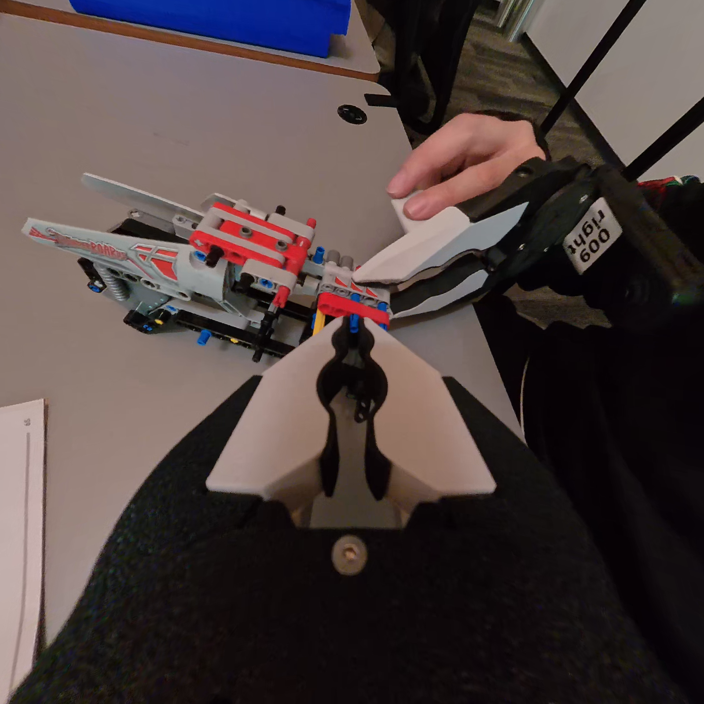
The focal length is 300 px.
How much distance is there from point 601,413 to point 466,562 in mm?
270

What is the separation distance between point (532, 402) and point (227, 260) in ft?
1.016

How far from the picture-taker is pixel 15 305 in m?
0.181

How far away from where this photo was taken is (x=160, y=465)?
6.9 centimetres

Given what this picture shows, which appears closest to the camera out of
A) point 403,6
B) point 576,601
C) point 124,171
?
point 576,601

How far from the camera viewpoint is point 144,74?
288mm

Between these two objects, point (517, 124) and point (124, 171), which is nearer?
point (517, 124)

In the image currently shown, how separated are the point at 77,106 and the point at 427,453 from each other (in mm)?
391

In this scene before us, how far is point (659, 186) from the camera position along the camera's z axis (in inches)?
11.31

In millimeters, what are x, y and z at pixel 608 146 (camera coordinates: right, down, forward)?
(1839, -1474, 2115)

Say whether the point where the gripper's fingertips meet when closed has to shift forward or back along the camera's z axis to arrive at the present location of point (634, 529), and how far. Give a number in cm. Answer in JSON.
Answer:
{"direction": "forward", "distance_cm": 4.5}

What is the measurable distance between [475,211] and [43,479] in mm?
259

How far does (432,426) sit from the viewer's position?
0.079 m

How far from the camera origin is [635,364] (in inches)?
9.71

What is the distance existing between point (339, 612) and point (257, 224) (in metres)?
0.141

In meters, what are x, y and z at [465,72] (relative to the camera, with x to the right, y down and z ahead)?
(0.848, -2.086, 2.201)

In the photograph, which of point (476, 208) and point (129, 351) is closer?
point (476, 208)

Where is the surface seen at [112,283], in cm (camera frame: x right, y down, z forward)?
(-12.8, -3.6, 15.8)

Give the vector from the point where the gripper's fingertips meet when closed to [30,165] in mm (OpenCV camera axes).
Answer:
(-241, -125, 68)

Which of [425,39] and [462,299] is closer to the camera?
[462,299]

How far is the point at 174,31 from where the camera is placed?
0.327 m

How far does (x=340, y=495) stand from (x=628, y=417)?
23.2 cm

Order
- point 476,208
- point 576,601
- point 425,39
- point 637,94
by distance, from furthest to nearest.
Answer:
point 637,94
point 425,39
point 476,208
point 576,601

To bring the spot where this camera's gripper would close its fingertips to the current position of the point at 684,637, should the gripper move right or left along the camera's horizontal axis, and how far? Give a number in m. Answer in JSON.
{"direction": "right", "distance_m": 0.191}

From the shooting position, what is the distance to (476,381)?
0.783 ft

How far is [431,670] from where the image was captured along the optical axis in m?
0.039

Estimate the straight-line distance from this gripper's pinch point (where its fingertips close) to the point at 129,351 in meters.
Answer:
0.145
